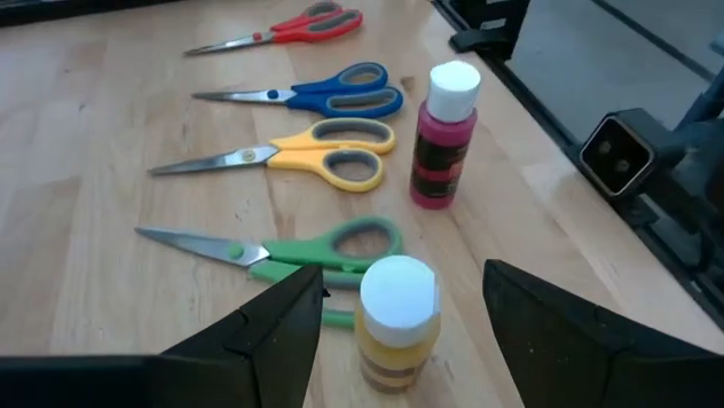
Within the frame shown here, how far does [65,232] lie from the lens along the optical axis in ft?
0.860

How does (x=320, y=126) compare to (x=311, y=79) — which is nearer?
(x=320, y=126)

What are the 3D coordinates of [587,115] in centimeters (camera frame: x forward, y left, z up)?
(148.2, -91.0, 35.9)

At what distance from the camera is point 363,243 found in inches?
9.77

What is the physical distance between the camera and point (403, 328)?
121 millimetres

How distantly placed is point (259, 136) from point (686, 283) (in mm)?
317

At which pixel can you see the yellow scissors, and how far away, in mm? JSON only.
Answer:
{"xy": [293, 158], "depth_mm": 286}

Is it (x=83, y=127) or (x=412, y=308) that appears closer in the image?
(x=412, y=308)

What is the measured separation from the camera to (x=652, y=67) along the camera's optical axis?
166.4 centimetres

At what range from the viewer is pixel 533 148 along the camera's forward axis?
29.4cm

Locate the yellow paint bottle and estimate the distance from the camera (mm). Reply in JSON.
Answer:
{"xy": [395, 324], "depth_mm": 121}

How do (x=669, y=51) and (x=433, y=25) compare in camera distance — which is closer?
(x=433, y=25)

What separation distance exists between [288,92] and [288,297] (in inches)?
11.40

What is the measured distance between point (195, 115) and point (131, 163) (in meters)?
0.069

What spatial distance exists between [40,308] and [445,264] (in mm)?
253

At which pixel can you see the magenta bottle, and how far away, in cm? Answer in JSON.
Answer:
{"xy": [441, 134], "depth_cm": 20.7}

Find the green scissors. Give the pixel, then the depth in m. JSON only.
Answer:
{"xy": [283, 255], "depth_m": 0.236}

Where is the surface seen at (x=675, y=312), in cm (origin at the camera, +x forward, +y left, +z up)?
(21.2, -18.3, -6.3)

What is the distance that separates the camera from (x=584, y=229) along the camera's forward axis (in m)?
0.248

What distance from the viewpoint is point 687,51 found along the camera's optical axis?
172.0 centimetres

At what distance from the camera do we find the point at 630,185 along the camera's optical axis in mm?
238
